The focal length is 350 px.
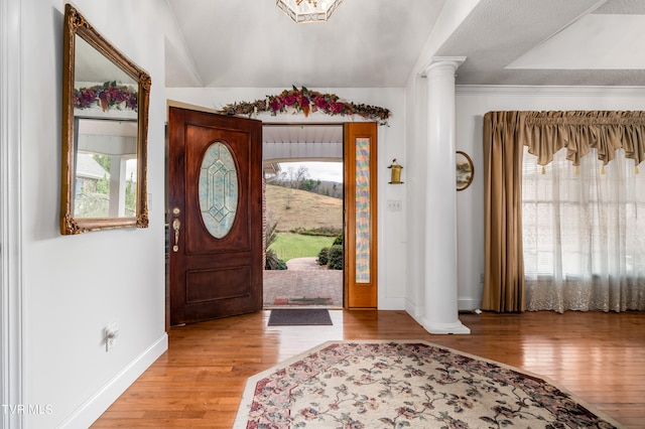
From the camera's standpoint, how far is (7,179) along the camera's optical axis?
4.50ft

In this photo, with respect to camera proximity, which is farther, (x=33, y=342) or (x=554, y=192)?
(x=554, y=192)

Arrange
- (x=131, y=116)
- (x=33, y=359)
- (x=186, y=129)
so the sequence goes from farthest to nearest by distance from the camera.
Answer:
(x=186, y=129)
(x=131, y=116)
(x=33, y=359)

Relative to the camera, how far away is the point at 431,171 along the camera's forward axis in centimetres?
339

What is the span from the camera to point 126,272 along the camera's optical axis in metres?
2.30

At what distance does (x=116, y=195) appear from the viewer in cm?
213

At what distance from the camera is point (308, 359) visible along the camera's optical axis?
268 centimetres

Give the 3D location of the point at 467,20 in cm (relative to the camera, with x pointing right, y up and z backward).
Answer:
(110, 147, -266)

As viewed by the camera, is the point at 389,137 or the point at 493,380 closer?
the point at 493,380

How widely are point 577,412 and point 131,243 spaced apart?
114 inches

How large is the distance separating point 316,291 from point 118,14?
431cm

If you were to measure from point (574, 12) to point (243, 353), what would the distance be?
3.58 metres

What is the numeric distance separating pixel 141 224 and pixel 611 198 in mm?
4954

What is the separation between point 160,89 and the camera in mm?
2885

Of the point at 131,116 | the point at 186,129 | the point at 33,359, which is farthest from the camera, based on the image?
the point at 186,129

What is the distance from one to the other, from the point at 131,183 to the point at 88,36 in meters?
0.88

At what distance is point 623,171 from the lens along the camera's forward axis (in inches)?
162

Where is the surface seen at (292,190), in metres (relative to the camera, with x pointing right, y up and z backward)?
(-0.70, 0.55, -8.21)

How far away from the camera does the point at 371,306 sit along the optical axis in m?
4.21

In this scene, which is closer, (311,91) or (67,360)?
(67,360)

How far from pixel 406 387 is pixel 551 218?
121 inches

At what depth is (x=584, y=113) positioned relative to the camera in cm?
405

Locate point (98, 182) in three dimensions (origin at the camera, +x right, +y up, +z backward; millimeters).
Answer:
(-1233, 175, -1929)
